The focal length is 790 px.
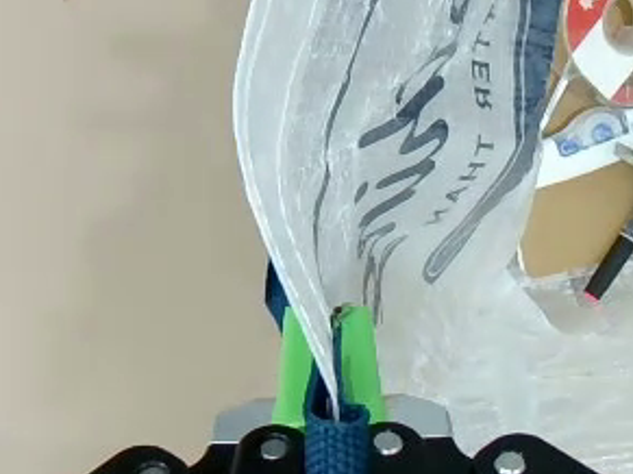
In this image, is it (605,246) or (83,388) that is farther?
(83,388)

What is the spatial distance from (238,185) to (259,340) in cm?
7.7

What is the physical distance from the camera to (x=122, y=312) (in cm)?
38.3

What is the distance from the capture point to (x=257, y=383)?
0.389 metres

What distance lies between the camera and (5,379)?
39.4cm

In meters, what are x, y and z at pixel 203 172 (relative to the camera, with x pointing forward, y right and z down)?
(0.366, -0.053, -0.030)

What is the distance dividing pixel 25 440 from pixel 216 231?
16.2 centimetres

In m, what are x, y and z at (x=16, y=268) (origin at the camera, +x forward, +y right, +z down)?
(0.380, -0.152, 0.018)

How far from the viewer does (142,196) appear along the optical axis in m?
0.370

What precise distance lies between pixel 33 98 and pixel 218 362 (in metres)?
0.158

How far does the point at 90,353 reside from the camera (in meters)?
0.389

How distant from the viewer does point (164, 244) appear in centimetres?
37.5

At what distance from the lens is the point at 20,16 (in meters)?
0.352

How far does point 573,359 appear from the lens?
1.150 feet

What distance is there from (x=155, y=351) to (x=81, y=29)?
0.162m

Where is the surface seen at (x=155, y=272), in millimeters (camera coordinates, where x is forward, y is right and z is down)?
(378, -78, 18)

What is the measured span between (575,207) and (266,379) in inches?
6.71

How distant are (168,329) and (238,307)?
0.037 m

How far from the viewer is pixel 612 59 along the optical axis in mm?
303
